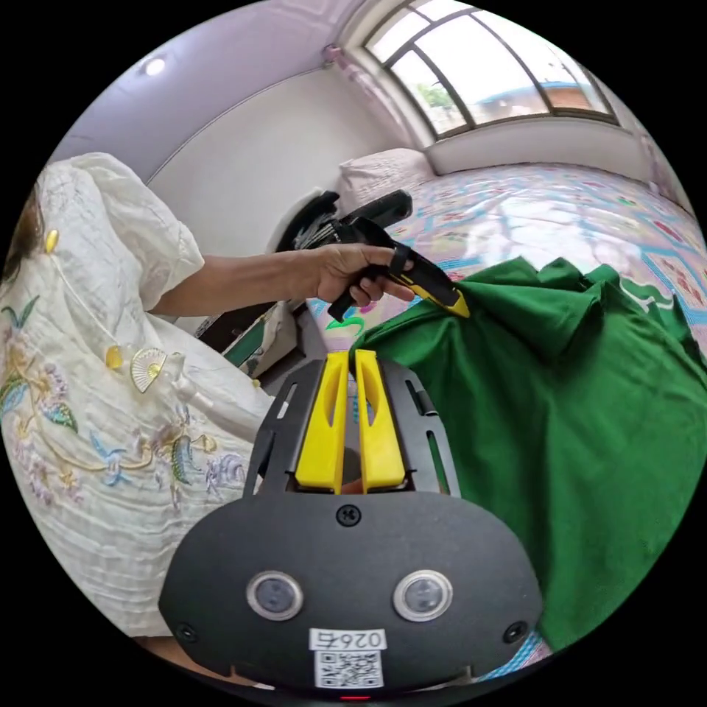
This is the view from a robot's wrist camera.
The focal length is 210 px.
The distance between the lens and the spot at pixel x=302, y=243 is 1.5 metres.
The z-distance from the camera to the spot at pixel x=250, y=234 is 1.9 metres.
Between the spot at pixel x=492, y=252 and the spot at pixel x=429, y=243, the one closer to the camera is the spot at pixel x=492, y=252.
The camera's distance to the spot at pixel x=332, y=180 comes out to 1.8 metres.
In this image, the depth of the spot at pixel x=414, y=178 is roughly 1.8 metres.
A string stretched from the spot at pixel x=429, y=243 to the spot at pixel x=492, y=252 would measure 0.3 metres.
